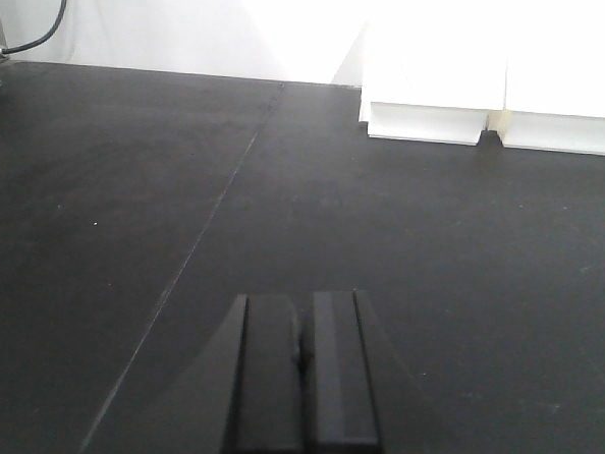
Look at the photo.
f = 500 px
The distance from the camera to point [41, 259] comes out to 384mm.
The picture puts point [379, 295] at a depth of 361mm.
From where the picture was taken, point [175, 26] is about 780mm away.
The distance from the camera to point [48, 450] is 255mm.
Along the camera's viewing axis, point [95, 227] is 422mm out.
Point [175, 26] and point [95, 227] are 478mm apart.
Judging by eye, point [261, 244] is 410mm from the camera.
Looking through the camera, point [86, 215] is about 437mm away.
